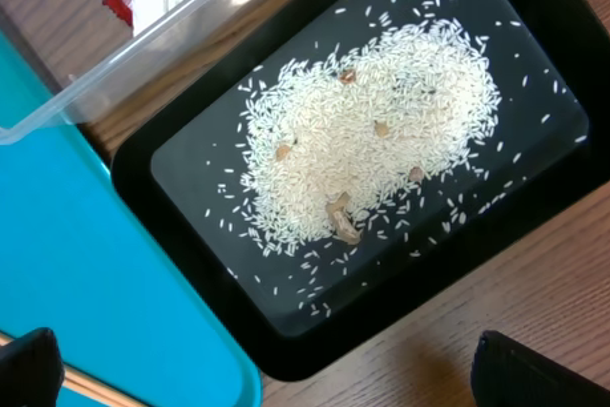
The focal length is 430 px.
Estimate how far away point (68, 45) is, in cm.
29.5
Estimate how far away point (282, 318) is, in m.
0.311
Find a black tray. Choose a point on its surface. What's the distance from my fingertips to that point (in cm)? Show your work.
Where the fingertips would meet: pixel (263, 353), depth: about 9.5 cm
Black tray: pixel (293, 342), depth: about 30.9 cm
Ahead = object depth - fingertip depth = 30.9 - 9.5 = 21.4 cm
Right of the fingertips: about 2.1 cm
Down from the fingertips: about 7.1 cm
Total distance = sqrt(ahead^2 + right^2 + down^2) = sqrt(21.4^2 + 2.1^2 + 7.1^2) = 22.6 cm
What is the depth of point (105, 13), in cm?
29.0
